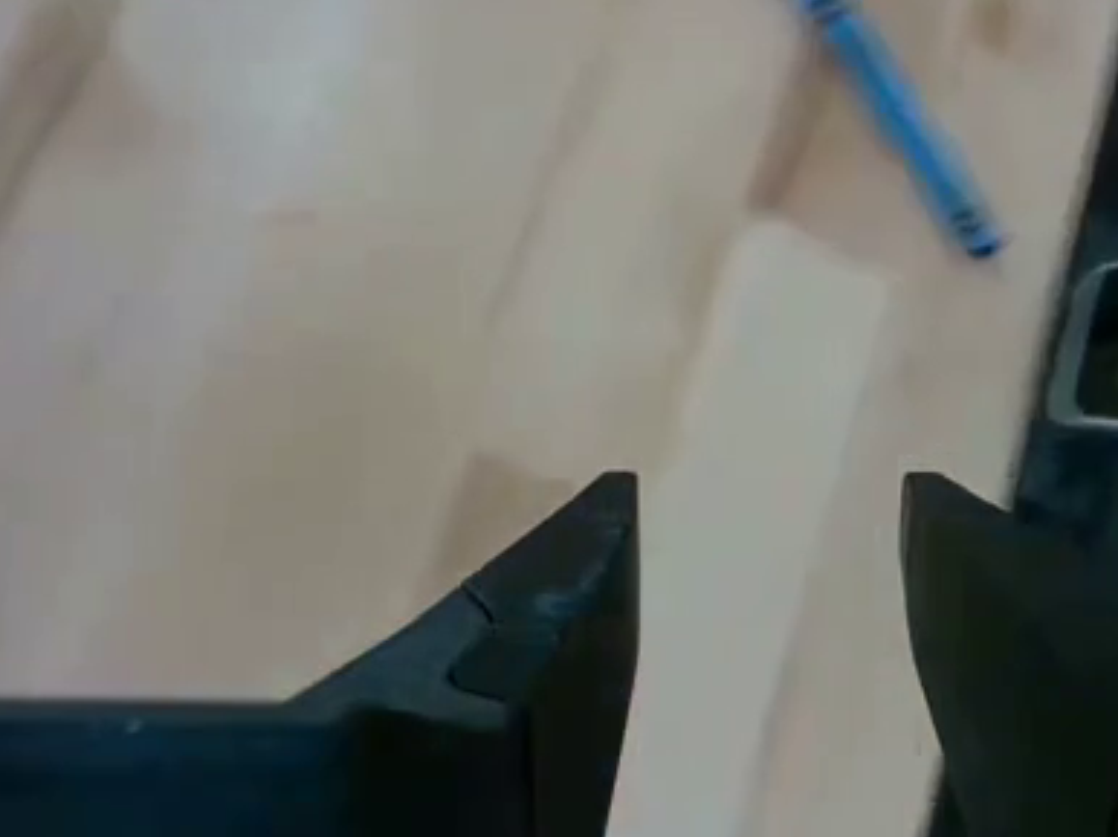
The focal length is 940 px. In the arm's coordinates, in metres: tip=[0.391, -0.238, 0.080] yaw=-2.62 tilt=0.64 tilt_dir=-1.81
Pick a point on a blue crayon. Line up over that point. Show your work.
Blue crayon: at (916, 137)
Spot straight below the gripper: (548, 493)
Error right in the picture ~ 0.090 m
Error up in the picture ~ 0.084 m
Picture right, in the arm's axes = (cos(yaw), sin(yaw)) = (cos(-2.62), sin(-2.62)) = (-0.867, -0.498)
Picture up, in the arm's axes = (-sin(yaw), cos(yaw)) = (0.498, -0.867)
Move = error right * picture right + error up * picture up = 0.090 * (-0.867, -0.498) + 0.084 * (0.498, -0.867) = (-0.036, -0.118) m
New position = tip + move = (0.391, -0.238) + (-0.036, -0.118) = (0.355, -0.356) m
Length of the move = sqrt((-0.036)**2 + (-0.118)**2) = 0.123 m
Lined up to begin with (within 0.02 m)? 0.123 >= 0.02, so no
